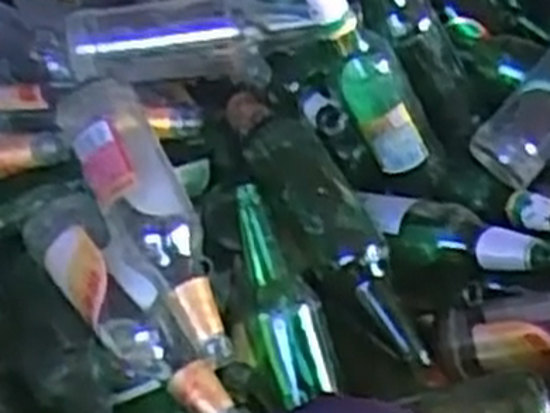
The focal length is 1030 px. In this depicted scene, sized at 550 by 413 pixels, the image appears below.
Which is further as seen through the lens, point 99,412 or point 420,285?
point 420,285

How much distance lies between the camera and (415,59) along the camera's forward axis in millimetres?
946

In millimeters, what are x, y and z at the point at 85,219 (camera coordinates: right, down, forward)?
(-162, 11, 913)

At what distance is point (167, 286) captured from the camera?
33.53 inches

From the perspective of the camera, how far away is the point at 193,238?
2.729 ft

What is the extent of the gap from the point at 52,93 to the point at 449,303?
401 mm

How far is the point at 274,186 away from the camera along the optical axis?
3.136ft

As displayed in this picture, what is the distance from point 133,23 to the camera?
923 mm

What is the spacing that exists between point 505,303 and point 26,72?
0.495 meters

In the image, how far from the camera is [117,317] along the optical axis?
911 millimetres

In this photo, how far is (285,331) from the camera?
0.877 m

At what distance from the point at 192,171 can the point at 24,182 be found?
15.0 cm

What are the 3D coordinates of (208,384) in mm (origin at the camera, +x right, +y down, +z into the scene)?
(-52, 140, 821)

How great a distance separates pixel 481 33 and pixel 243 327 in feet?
1.272

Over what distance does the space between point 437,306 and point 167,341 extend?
0.255 metres

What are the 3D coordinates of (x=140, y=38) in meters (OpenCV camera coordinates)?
(-0.116, -0.146, 0.914)

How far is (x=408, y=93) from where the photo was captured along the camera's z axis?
95.2 centimetres

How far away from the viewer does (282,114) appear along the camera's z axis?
928 millimetres

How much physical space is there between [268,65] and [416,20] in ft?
0.468
